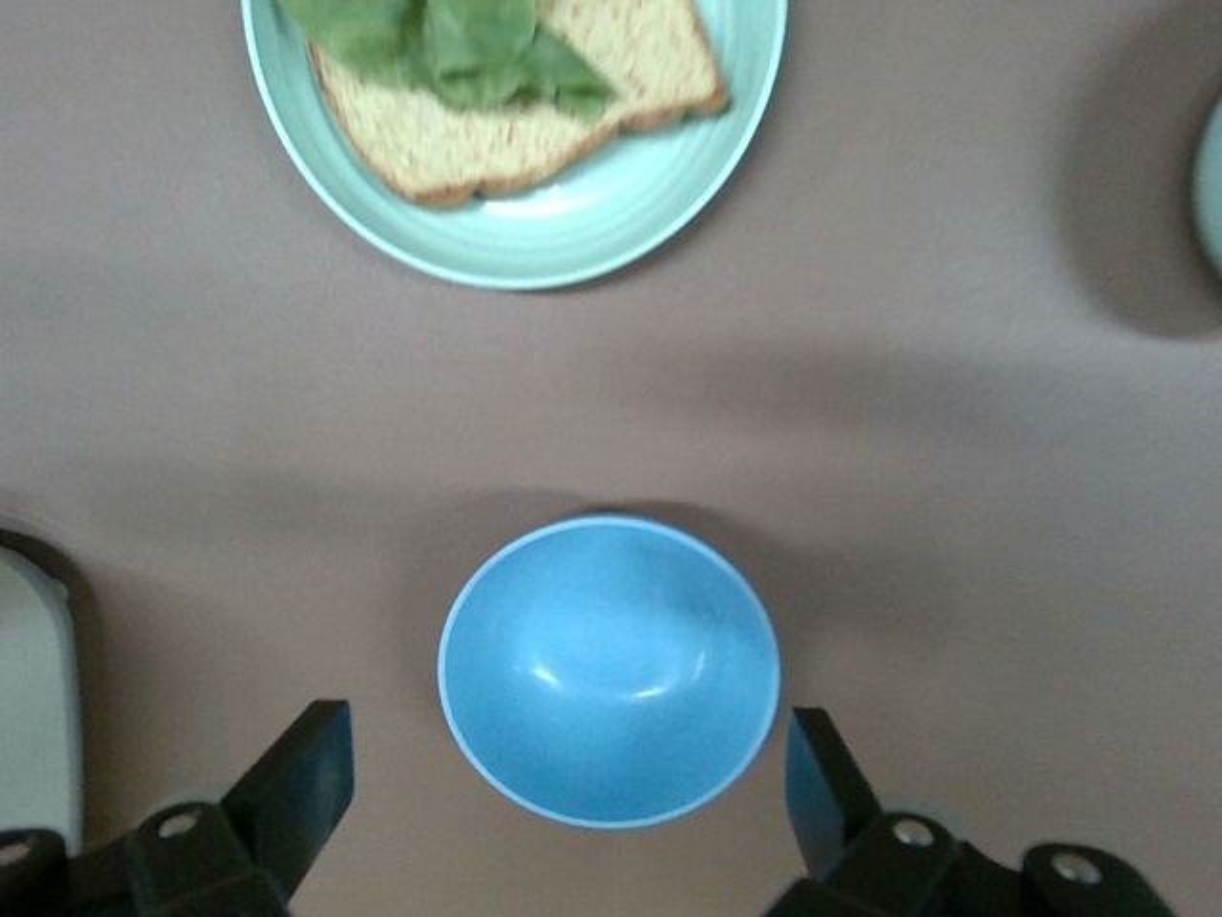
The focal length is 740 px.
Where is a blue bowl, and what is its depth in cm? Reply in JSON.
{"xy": [608, 660], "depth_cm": 34.1}
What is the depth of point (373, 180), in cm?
29.6
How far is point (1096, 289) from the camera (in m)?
0.304
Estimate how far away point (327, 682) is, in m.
0.358
